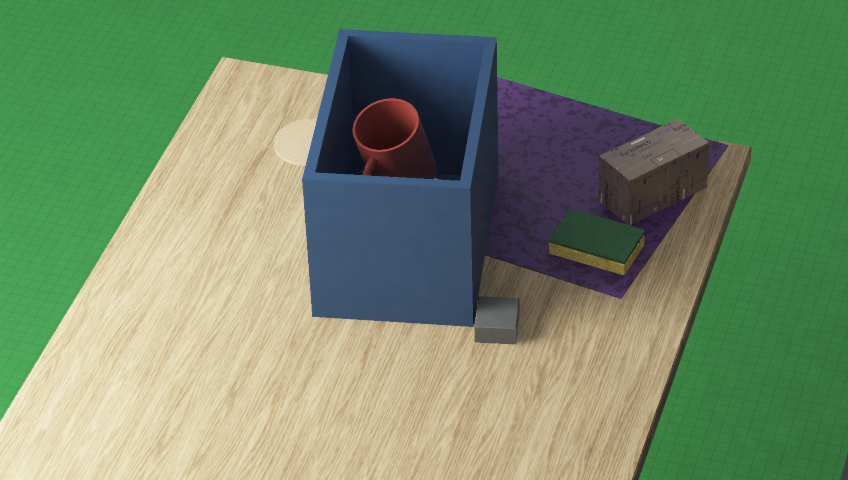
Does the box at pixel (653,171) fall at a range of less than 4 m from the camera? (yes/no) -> Yes
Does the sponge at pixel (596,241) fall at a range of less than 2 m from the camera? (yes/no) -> No
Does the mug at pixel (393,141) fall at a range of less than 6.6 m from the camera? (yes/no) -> Yes
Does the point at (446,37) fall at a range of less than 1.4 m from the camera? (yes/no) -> No
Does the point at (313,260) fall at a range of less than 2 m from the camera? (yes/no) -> No
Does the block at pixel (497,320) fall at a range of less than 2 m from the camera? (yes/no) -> No
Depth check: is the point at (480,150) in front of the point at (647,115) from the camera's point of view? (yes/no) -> Yes
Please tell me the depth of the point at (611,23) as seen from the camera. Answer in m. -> 5.29 m
